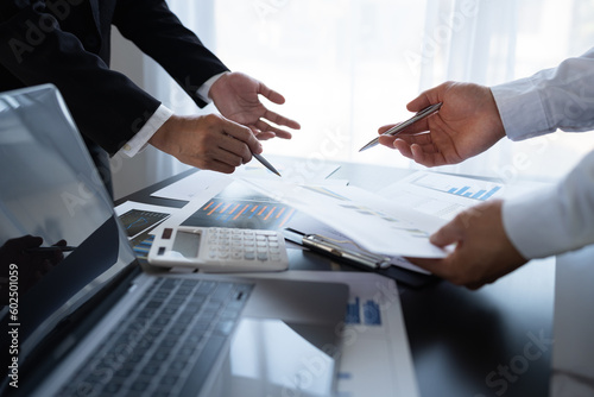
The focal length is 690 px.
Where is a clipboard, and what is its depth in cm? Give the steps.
Pixel: (358, 258)
Edge pixels: (283, 232), (433, 282)
Size in pixels = sqrt((433 - 283)^2 + (282 - 232)^2) = 158 px
Real size: about 19.1 cm
Distance = focal length * real size / size in pixels = 690 * 19.1 / 158 = 83.4 cm
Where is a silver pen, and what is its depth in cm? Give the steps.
Pixel: (405, 124)
Edge pixels: (359, 150), (441, 104)
Size in pixels = sqrt((441 - 359)^2 + (150 - 104)^2) = 94 px
Real size: about 14.7 cm
Distance = focal length * real size / size in pixels = 690 * 14.7 / 94 = 107.9 cm
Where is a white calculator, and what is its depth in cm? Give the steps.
Pixel: (220, 249)
Edge pixels: (151, 246), (285, 251)
Size in pixels = sqrt((285 - 151)^2 + (251 - 246)^2) = 134 px
Real size: about 16.4 cm
Distance = focal length * real size / size in pixels = 690 * 16.4 / 134 = 84.4 cm
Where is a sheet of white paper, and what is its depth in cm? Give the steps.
Pixel: (360, 218)
Edge pixels: (244, 180), (446, 251)
Size in pixels = sqrt((446 - 244)^2 + (251 - 180)^2) = 214 px
Real size: about 25.7 cm
Distance = focal length * real size / size in pixels = 690 * 25.7 / 214 = 82.9 cm
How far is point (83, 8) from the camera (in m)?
1.131
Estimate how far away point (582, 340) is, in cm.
71.7
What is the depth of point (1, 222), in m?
0.721
